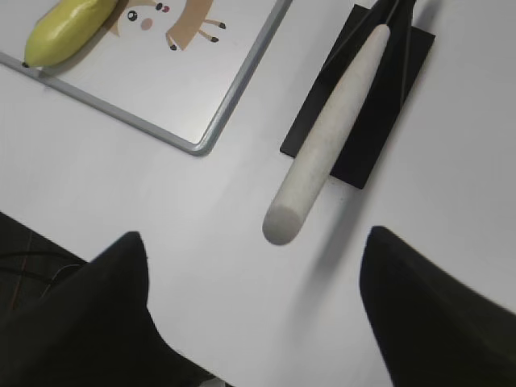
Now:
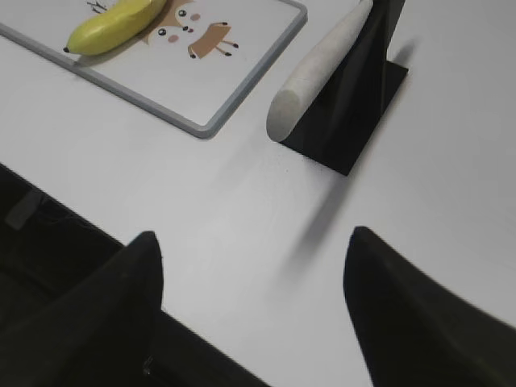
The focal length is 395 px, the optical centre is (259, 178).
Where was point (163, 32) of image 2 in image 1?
[133, 16]
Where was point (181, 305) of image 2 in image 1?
[200, 352]
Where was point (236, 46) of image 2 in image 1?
[223, 26]
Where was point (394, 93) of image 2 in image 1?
[416, 73]
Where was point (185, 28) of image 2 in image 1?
[159, 6]
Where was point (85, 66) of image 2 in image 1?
[52, 76]
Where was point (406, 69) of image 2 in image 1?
[433, 36]
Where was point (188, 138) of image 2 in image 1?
[182, 158]
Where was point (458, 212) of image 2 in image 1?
[485, 224]
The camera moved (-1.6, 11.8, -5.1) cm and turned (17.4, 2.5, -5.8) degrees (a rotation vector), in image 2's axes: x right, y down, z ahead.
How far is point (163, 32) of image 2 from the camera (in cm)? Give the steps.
Match in image 1: (133, 16)
Lens distortion: small
With the camera's turn undone = (133, 16) rotated by (-17.4, -2.5, 5.8) degrees = (134, 131)
Shift in y = 131 - 32 = 99 px
Pixels from centre = 131 - 178 = -47 px
Depth = (focal length * move down - pixels from centre * move ahead) / shift = (395 * 11.8 - (-47) * (-5.1)) / 99 = (4661 - 239.7) / 99 = 4421.3 / 99 = 44.7 cm
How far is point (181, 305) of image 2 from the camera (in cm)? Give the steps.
Match in image 1: (200, 352)
Lens distortion: small
With the camera's turn undone = (200, 352) rotated by (-17.4, -2.5, 5.8) degrees = (139, 516)
Shift in y = 516 - 305 = 211 px
Pixels from centre = 516 - 178 = 338 px
Depth = (focal length * move down - pixels from centre * move ahead) / shift = (395 * 11.8 - 338 * (-5.1)) / 211 = (4661 - (-1723.8)) / 211 = 6384.8 / 211 = 30.3 cm
